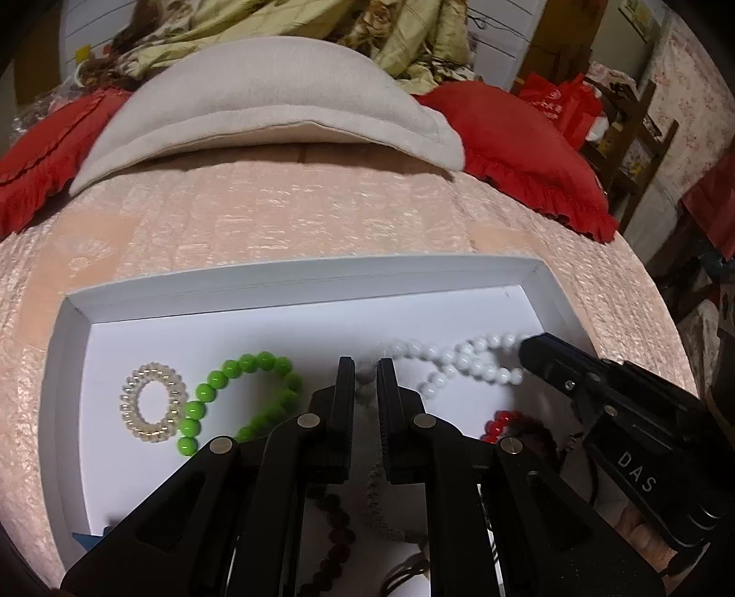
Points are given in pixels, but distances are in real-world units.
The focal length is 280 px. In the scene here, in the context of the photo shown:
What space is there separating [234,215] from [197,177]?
77 millimetres

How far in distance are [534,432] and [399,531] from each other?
0.096 m

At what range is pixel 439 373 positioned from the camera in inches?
5.93

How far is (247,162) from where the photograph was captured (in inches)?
9.19

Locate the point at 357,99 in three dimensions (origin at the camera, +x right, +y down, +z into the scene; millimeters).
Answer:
(-5, -180, 206)

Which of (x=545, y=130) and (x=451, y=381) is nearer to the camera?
(x=451, y=381)

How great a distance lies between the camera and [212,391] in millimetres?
119

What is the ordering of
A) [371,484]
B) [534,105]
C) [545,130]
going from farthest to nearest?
[534,105], [545,130], [371,484]

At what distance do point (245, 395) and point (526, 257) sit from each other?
20.5 centimetres

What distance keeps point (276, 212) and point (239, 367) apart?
124 millimetres

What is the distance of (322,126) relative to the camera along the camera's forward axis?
20.4 cm

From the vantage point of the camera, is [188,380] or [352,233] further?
[352,233]

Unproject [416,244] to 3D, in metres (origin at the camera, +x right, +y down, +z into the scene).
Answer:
(0.040, -0.043, 0.210)

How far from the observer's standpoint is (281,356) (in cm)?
14.2

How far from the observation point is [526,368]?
0.438 ft

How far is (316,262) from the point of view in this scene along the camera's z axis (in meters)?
0.142

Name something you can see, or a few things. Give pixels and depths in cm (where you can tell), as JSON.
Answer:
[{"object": "white bead necklace", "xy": [464, 363]}, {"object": "white tray", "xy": [294, 285], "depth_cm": 14.8}, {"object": "green bead bracelet", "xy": [239, 400]}, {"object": "pink bedspread", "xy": [285, 216], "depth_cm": 20.1}, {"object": "clear coiled hair tie", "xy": [152, 404]}, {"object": "red bead bracelet", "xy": [501, 423]}]

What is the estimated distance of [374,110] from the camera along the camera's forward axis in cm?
21.3
